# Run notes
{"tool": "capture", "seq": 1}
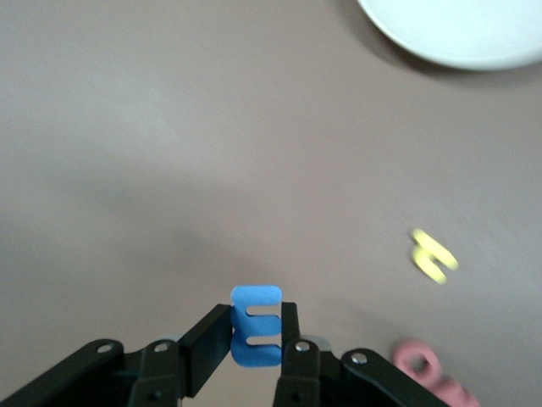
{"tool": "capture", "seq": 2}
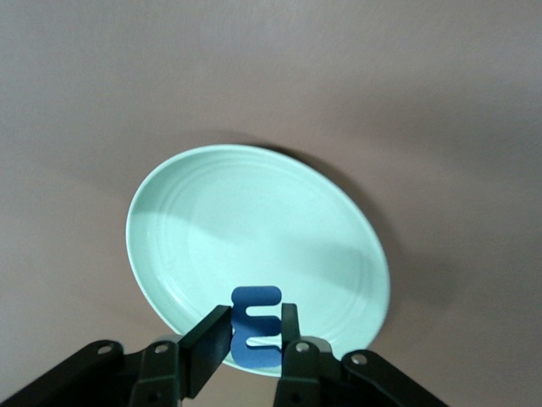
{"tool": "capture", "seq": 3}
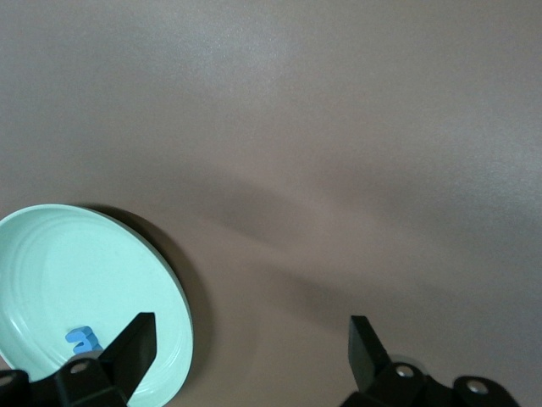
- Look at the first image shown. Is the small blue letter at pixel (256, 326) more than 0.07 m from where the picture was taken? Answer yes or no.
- Yes
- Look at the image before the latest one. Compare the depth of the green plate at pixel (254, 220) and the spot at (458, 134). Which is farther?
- Of the green plate at pixel (254, 220) and the spot at (458, 134), the camera is farther from the green plate at pixel (254, 220).
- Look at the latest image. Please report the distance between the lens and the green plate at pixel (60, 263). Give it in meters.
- The camera is separated from the green plate at pixel (60, 263) by 0.29 m.
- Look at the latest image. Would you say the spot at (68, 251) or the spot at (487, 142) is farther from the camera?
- For the spot at (68, 251) versus the spot at (487, 142), the deeper object is the spot at (68, 251).
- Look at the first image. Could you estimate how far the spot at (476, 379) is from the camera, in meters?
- The depth of the spot at (476, 379) is 0.25 m.
